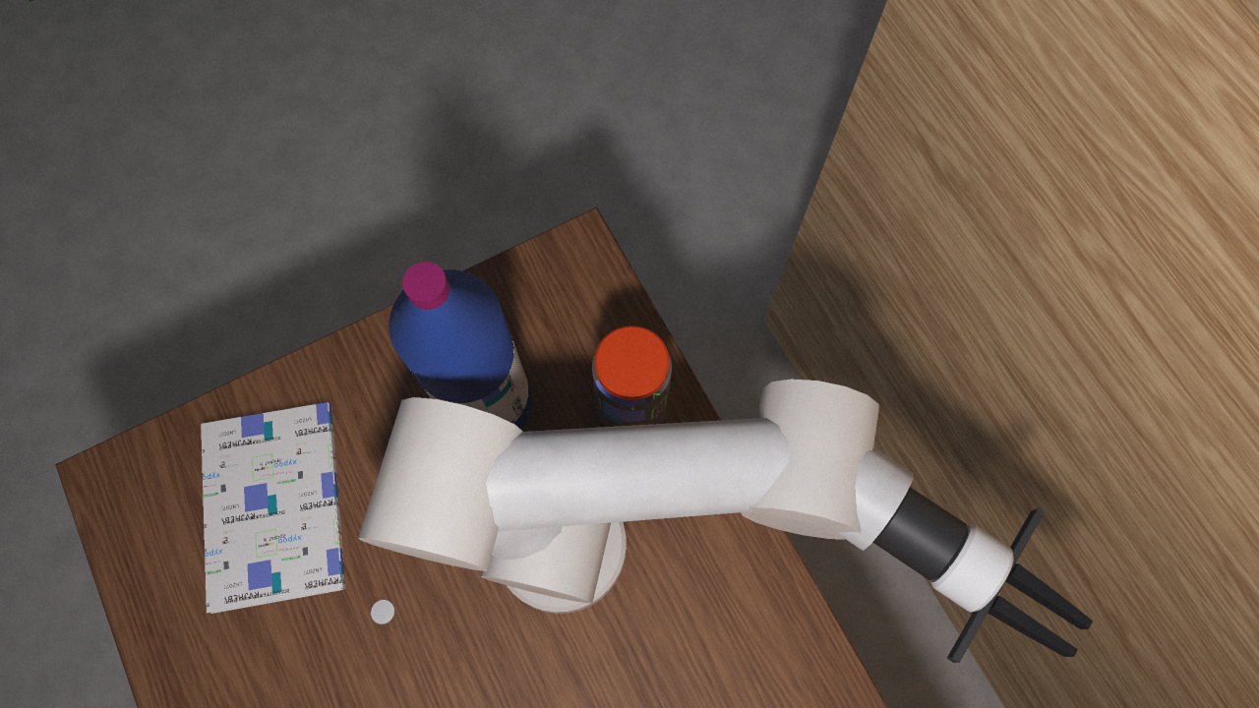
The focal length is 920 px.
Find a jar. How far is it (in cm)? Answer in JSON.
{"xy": [631, 378], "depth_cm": 78.4}
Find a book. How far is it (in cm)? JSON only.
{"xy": [270, 507], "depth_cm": 89.1}
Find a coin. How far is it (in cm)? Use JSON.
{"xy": [383, 612], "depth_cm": 86.8}
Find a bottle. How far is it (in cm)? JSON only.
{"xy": [459, 342], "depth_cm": 68.4}
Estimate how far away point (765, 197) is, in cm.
191.0
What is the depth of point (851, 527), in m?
0.682
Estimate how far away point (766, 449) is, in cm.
68.9
